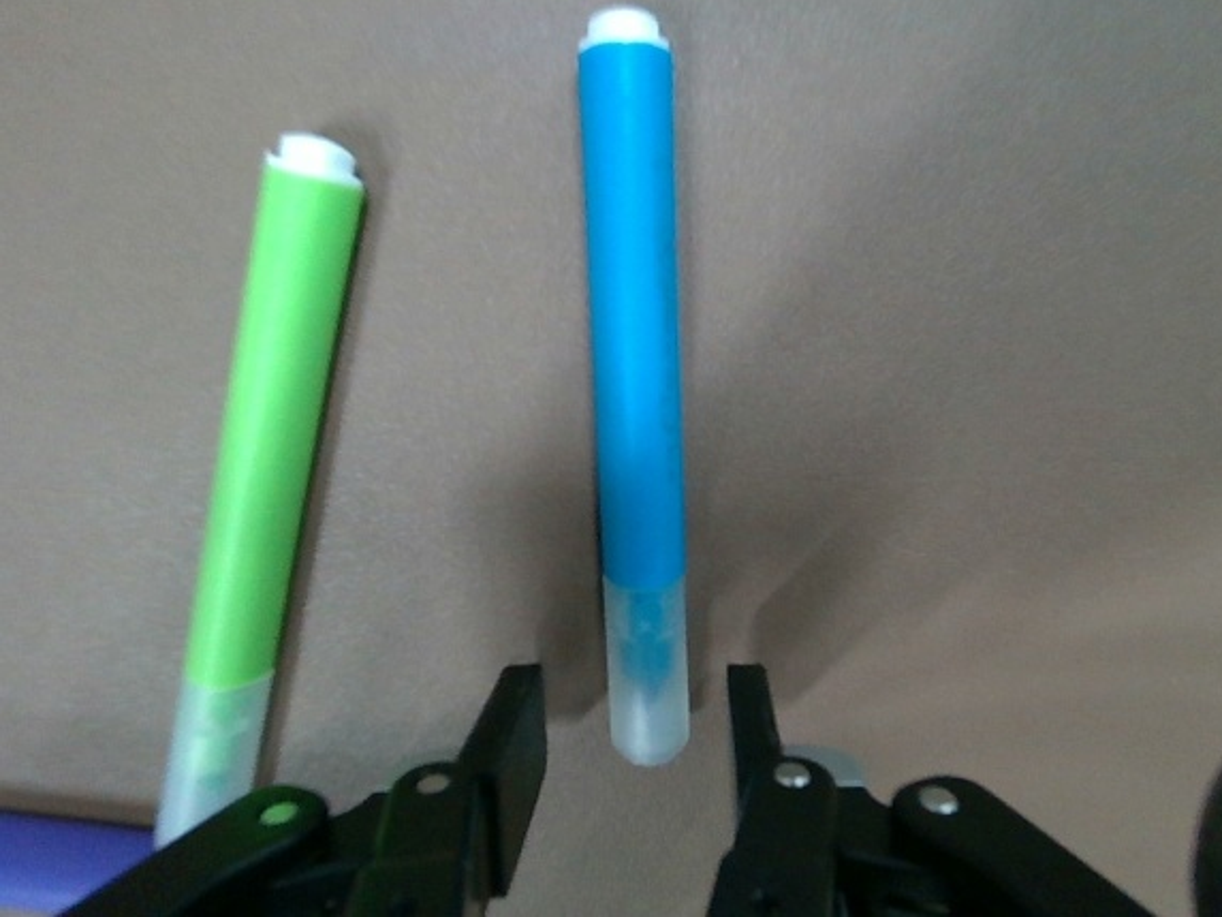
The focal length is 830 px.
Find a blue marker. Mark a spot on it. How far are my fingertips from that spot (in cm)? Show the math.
Where the fingertips would meet: at (634, 708), depth ≈ 16.4 cm
Blue marker: at (624, 52), depth ≈ 12.4 cm
Ahead = object depth − fingertip depth = 12.4 − 16.4 = -4.0 cm
Right of the fingertips ≈ 0.1 cm
Down from the fingertips ≈ -11.3 cm
Straight-line distance = √(ahead² + right² + down²) = √((-4.0)² + 0.1² + (-11.3)²) = 12.0 cm
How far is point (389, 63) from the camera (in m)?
0.142
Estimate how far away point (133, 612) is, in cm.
15.4
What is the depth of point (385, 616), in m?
0.158
